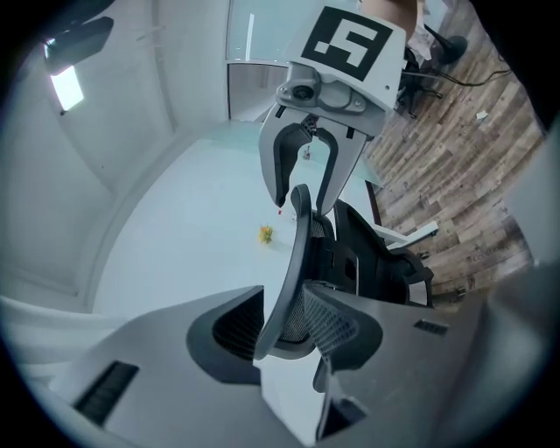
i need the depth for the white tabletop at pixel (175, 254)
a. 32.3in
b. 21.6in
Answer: a. 32.3in
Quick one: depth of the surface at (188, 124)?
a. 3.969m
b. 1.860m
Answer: b. 1.860m
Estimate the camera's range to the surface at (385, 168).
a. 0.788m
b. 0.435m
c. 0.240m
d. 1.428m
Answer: d. 1.428m
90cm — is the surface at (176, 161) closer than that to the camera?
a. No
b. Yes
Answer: a. No
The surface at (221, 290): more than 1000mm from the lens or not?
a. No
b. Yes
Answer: a. No
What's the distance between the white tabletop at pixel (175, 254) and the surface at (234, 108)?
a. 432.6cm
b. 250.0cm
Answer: b. 250.0cm
